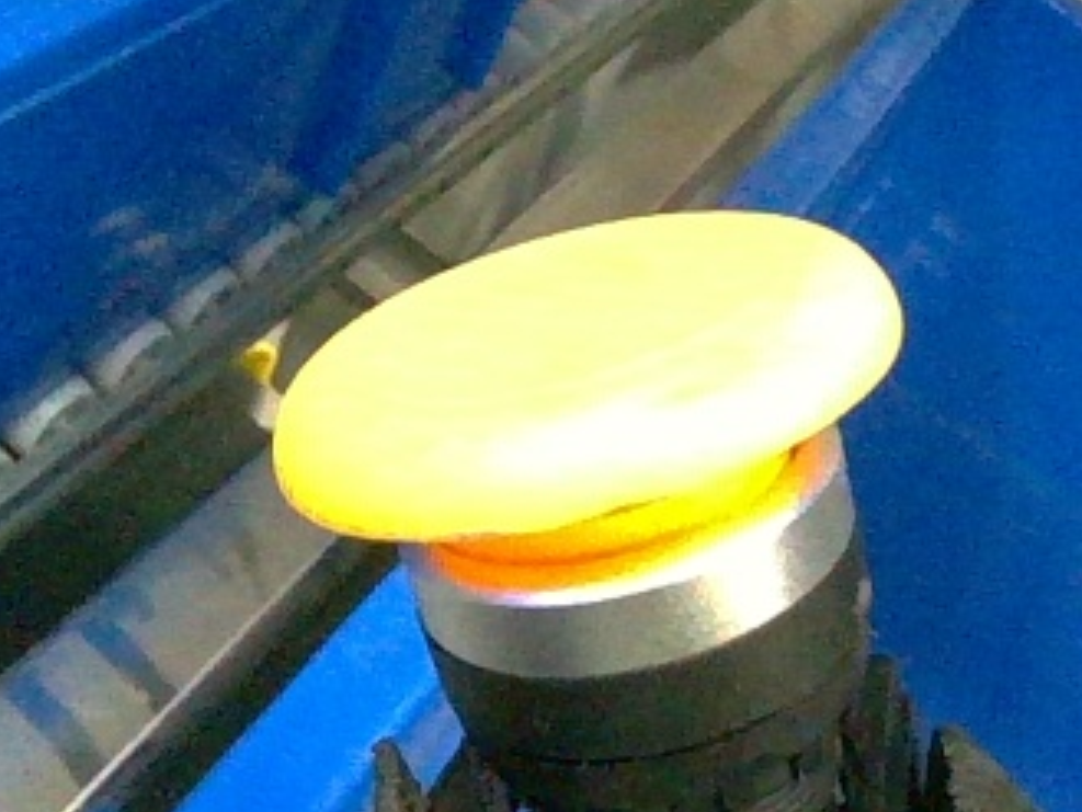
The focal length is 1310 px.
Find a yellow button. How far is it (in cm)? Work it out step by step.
Location: (593, 369)
Edges: (277, 458), (893, 292)
Size in the image = √((893 - 277)² + (458 - 292)²) = 638 px
Physical size ≈ 3.9 cm
Depth = focal length · physical size / size in the image = 1310 · 3.9 / 638 = 8.0 cm
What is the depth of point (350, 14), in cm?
39.9
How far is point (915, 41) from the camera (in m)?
0.383
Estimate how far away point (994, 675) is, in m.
0.509
